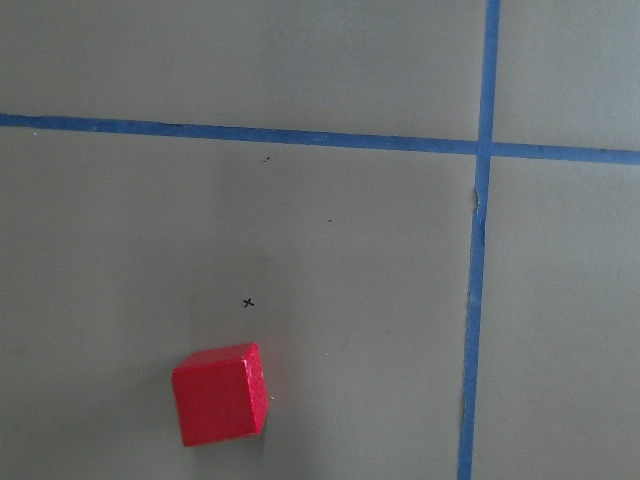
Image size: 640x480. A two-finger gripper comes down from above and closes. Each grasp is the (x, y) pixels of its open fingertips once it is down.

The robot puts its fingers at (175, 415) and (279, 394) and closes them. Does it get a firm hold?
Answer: Yes

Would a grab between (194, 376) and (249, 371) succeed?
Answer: No

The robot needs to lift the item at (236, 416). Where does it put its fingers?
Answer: [[210, 329], [238, 446]]

